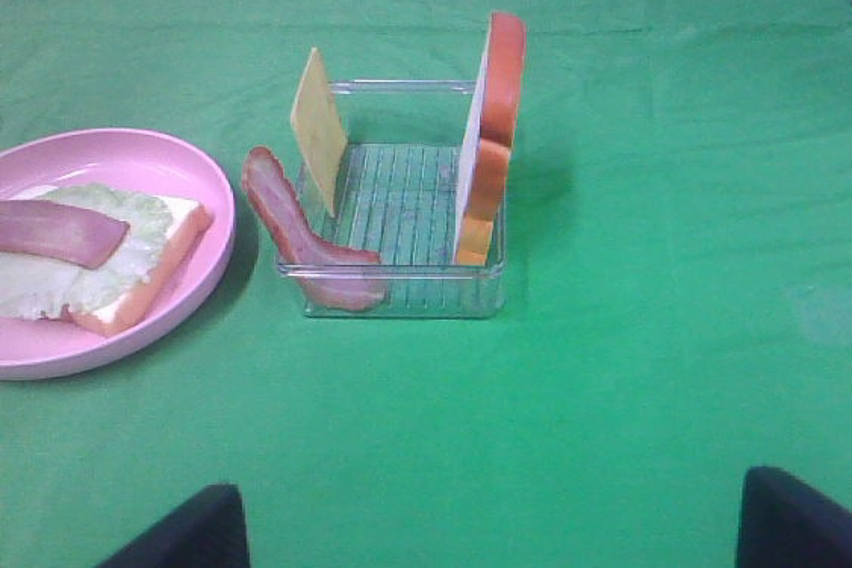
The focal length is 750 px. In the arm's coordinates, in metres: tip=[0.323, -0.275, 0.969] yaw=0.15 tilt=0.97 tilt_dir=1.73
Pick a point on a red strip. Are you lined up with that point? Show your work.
Red strip: at (288, 215)
Where the gripper would land if it went straight down: below the image
Offset right in the image: about -0.109 m
Offset up in the image: about 0.264 m
Image right, in the arm's axes = (cos(yaw), sin(yaw)) = (cos(0.15), sin(0.15)) = (0.989, 0.149)
Image up, in the arm's axes = (-sin(yaw), cos(yaw)) = (-0.149, 0.989)
Move = offset right * image right + offset up * image up = -0.109 * (0.989, 0.149) + 0.264 * (-0.149, 0.989) = (-0.147, 0.245) m
Goal = tip + move = (0.323, -0.275) + (-0.147, 0.245) = (0.176, -0.030) m
Length of the move = sqrt((-0.147)^2 + 0.245^2) = 0.286 m
Lined up (within 0.02 m)? 0.286 >= 0.02, so no
